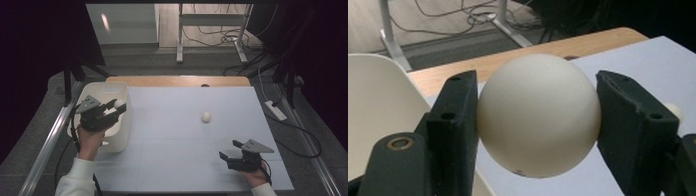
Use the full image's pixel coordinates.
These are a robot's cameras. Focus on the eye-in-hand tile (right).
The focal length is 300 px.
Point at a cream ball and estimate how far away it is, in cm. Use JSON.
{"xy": [539, 116], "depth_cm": 9.6}
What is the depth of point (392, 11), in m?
2.166
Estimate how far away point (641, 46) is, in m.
0.632
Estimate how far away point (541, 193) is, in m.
0.319
